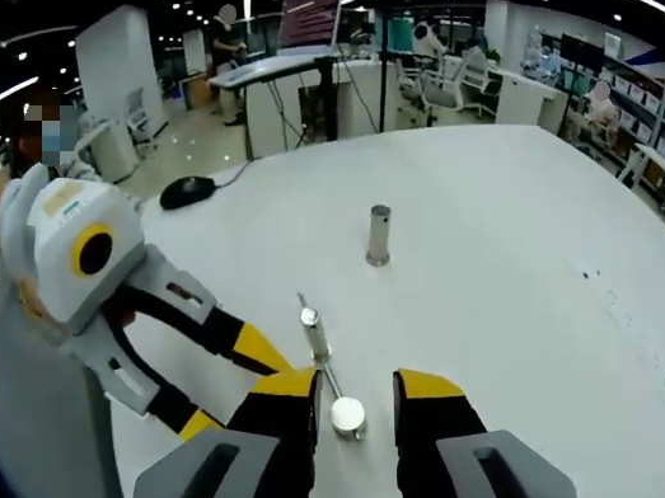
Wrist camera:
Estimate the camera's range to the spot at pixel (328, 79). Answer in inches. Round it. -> 27
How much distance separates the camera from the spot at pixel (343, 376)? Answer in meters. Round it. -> 0.20
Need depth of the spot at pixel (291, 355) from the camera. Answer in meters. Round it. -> 0.22
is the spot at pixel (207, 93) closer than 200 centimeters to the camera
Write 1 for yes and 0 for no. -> 0
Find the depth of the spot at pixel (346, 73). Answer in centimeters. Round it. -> 166
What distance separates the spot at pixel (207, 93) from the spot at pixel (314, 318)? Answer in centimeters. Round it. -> 490
